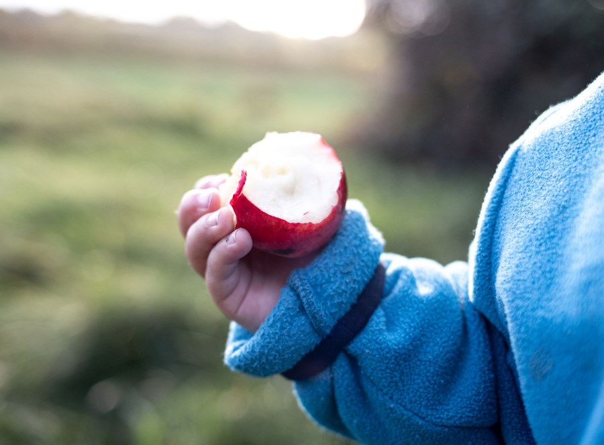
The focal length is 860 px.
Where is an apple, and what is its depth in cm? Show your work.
Position in the image: (287, 193)
Edges: (287, 133), (288, 256)
Size in the image = √((288 - 287)² + (256 - 133)²) = 123 px
Actual size ≈ 6.5 cm
Distance from the camera = focal length · actual size / size in the image = 860 · 6.5 / 123 = 45.4 cm
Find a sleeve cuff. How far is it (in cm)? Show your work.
Position in the image: (311, 300)
Edges: (245, 372), (375, 229)
Size in the image = √((375 - 245)² + (372 - 229)²) = 193 px
Actual size ≈ 9.7 cm
Distance from the camera = focal length · actual size / size in the image = 860 · 9.7 / 193 = 43.2 cm
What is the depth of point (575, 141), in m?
0.395
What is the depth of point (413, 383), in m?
0.423
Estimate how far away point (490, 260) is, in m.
0.417
